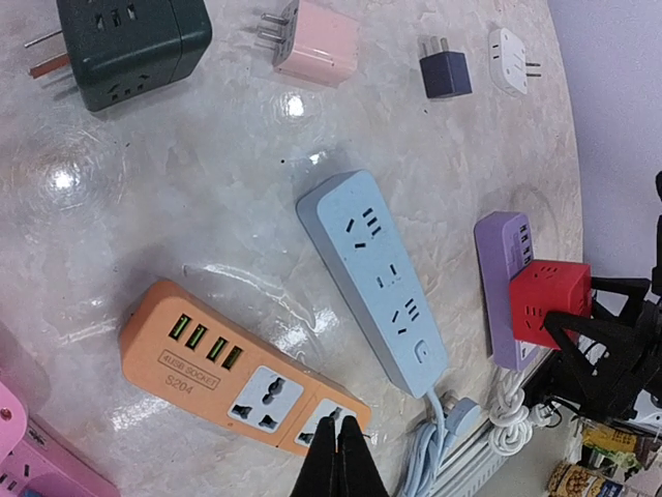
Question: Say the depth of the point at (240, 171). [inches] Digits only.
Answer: 8

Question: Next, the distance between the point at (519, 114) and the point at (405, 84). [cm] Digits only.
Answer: 18

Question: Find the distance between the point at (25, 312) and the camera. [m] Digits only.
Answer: 0.14

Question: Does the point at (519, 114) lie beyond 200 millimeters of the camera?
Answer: yes

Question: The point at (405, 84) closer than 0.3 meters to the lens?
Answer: yes

